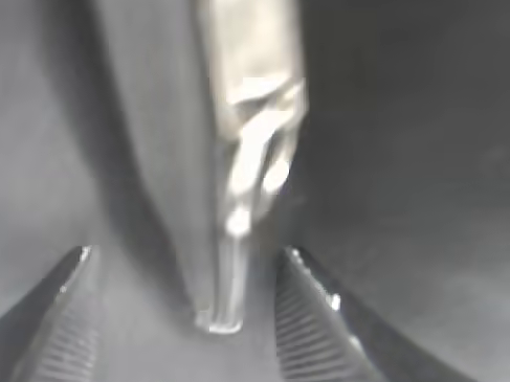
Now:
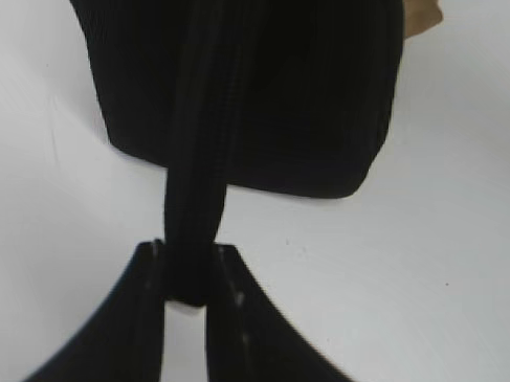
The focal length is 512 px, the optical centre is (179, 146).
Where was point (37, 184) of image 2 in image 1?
out of view
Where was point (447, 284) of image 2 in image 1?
out of view
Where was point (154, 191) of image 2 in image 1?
out of view
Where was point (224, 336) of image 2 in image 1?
on the gripper
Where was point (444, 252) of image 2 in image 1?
out of view
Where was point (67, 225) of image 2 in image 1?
out of view
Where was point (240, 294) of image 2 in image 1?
on the gripper
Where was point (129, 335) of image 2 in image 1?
on the gripper
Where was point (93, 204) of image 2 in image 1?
out of view
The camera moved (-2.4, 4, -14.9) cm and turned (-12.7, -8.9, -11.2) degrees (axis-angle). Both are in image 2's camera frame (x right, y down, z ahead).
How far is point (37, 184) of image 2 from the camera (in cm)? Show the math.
Same point in image 1: out of view, so can't triangulate
Depth ≈ 33.5 cm
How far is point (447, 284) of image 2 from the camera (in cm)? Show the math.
Same point in image 1: out of view, so can't triangulate
Depth ≈ 27.7 cm
